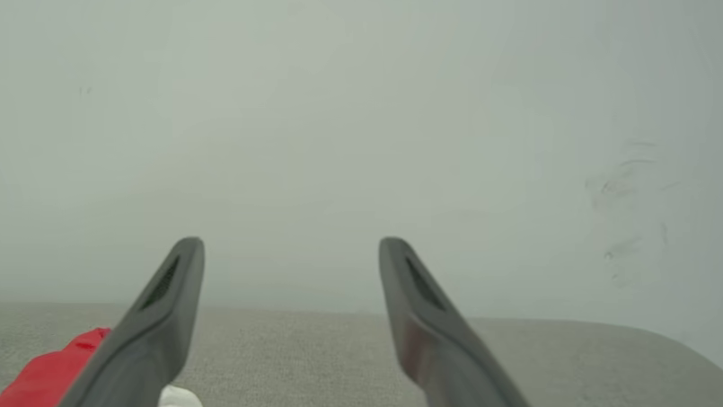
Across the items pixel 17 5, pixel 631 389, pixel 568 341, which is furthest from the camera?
pixel 17 5

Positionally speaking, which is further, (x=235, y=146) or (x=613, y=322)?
(x=613, y=322)

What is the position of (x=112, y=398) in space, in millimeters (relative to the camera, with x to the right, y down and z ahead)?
(-39, 31, 62)

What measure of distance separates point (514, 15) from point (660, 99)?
217mm

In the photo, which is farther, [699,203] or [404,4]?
[699,203]

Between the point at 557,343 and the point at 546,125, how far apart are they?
293mm

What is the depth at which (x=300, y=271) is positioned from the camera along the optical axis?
664mm

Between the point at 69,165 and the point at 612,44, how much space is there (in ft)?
2.52

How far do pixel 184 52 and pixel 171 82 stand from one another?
0.146 ft

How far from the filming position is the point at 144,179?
62.0cm

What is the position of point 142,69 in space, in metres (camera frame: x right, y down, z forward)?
(-0.309, -0.192, 0.583)

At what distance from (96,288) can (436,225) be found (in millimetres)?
556

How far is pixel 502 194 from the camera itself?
645 mm

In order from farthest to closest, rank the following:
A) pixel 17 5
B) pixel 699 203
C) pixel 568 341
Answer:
pixel 699 203, pixel 17 5, pixel 568 341

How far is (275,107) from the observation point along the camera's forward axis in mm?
603

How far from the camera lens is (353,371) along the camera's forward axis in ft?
1.25

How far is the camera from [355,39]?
58.6 cm

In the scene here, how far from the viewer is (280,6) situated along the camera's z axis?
0.57m

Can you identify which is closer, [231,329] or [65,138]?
[231,329]

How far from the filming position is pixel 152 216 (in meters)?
0.64

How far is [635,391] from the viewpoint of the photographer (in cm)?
39.5

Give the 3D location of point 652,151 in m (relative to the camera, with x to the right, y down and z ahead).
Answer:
(0.375, -0.067, 0.636)

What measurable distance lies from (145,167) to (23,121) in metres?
0.20
